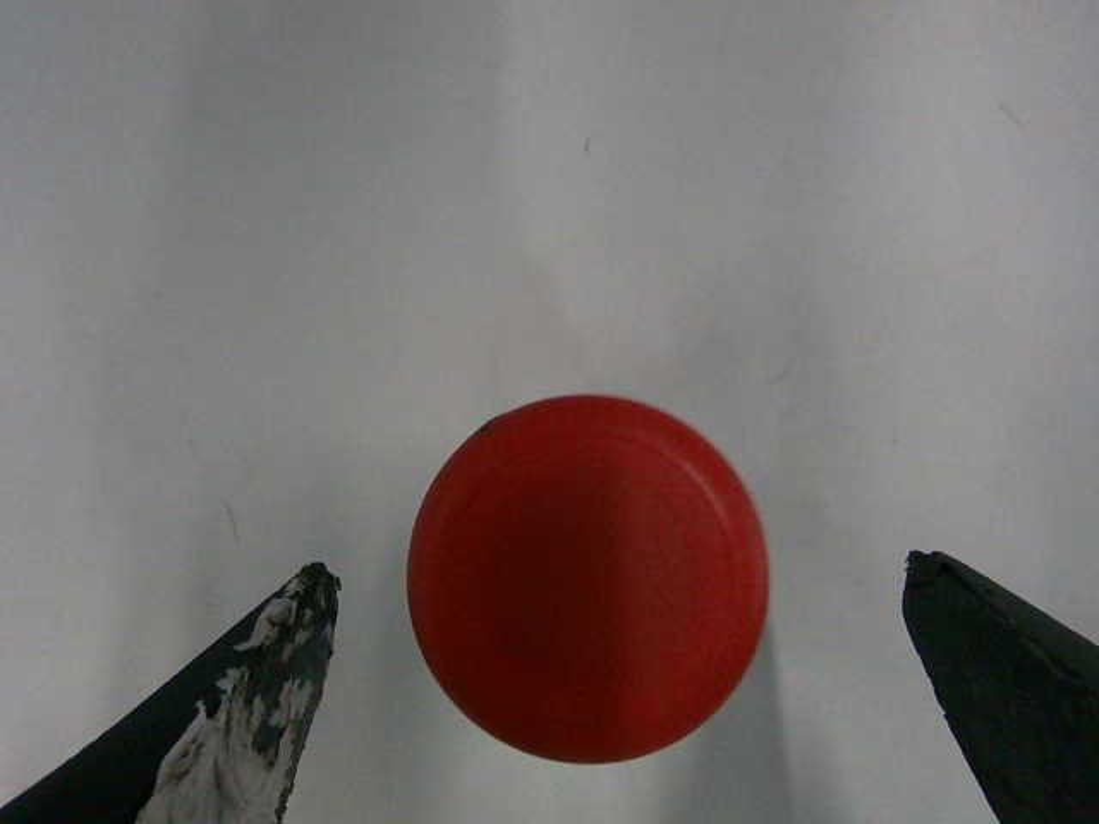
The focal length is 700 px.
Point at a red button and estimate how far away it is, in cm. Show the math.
Pixel: (589, 553)
Opposite edges: (588, 397), (588, 761)
Size in the image = 761 - 397 = 364 px
Real size ≈ 4.2 cm
Distance = focal length × real size / size in the image = 700 × 4.2 / 364 = 8.1 cm
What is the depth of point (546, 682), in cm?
7.7
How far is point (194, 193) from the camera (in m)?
0.157
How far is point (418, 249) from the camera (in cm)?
15.2
